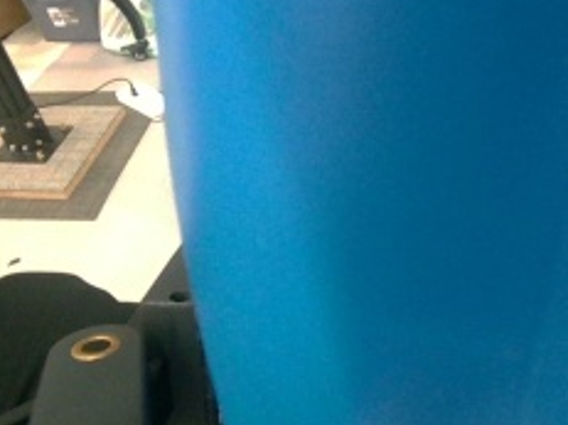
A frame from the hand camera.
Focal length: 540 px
the surface at [151, 131] camera depth (centimeters) = 197.8
the surface at [456, 323] z distance from camera (centimeters) = 4.9
the surface at [35, 197] vs the surface at [392, 165] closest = surface at [392, 165]
camera depth of the surface at [224, 99] (centimeters) = 4.6
range to the surface at [446, 374] (centimeters) = 5.2
distance from camera to the surface at [227, 359] (centimeters) = 6.3
